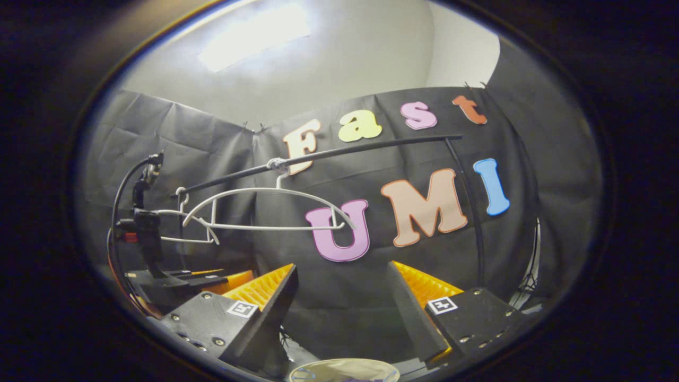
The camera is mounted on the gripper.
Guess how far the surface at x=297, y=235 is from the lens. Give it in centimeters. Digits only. 77.5
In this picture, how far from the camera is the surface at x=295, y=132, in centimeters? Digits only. 97.0
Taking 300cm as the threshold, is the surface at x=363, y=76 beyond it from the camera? No.
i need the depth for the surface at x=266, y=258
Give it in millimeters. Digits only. 779
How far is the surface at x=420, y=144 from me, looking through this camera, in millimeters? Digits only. 731
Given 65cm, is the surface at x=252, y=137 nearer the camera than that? No.
